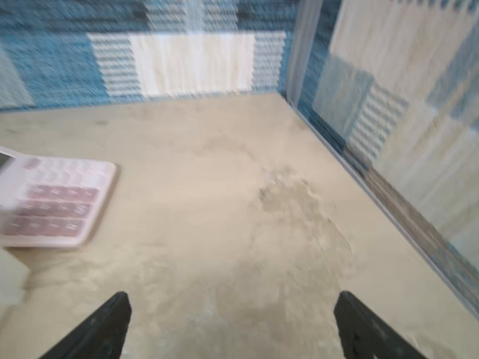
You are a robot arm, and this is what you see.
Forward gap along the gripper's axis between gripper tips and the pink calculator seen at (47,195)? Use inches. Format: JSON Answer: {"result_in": 5.8}
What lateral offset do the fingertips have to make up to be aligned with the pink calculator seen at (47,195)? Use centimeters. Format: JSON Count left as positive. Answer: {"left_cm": 20.5}
